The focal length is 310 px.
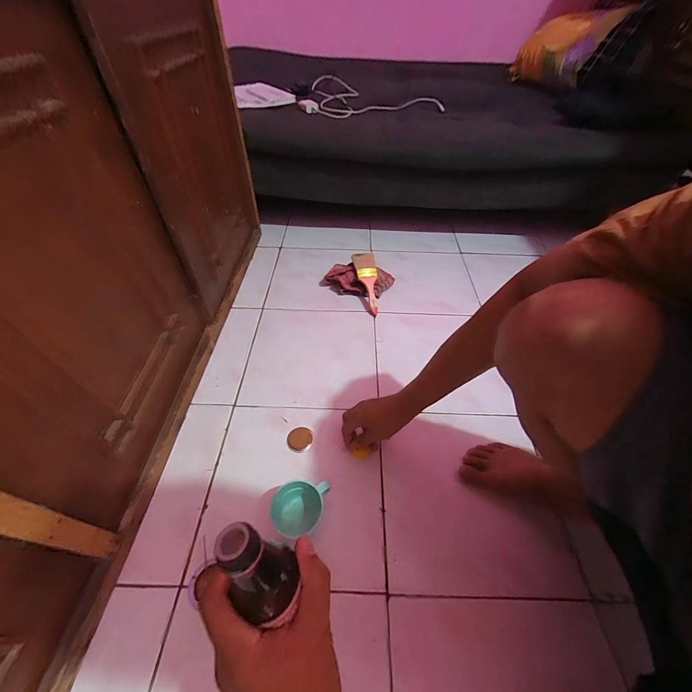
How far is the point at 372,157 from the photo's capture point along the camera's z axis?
3.371 ft

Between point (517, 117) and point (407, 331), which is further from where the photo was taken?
point (517, 117)

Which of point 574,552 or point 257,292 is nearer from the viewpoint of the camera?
point 574,552

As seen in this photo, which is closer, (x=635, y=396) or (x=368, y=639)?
(x=635, y=396)

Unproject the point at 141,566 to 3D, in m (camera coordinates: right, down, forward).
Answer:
(-0.306, 0.329, 0.467)

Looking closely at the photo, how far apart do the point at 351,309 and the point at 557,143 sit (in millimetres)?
831

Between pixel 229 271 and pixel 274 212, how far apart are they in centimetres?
40.7

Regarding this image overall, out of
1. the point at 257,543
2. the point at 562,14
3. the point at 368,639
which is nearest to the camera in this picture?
the point at 257,543

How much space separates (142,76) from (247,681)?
719 millimetres

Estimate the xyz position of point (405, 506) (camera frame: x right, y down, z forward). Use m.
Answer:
(0.103, 0.275, 0.534)

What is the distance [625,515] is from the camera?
284 millimetres

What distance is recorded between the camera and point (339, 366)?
721 mm

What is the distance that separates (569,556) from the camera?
494 mm

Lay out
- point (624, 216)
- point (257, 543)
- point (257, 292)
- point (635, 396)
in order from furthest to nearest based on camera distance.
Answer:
1. point (257, 292)
2. point (624, 216)
3. point (635, 396)
4. point (257, 543)

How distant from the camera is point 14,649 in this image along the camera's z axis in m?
0.325

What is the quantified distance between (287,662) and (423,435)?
44.9 centimetres

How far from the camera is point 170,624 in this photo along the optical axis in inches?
17.09

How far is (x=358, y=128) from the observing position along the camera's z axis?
1024 millimetres

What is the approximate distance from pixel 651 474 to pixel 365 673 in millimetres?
414

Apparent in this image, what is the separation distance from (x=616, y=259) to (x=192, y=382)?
0.706m

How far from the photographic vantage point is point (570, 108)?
3.415 feet

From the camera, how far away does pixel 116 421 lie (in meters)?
0.458

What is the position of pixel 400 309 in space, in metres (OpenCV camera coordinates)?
(0.150, -0.100, 0.854)
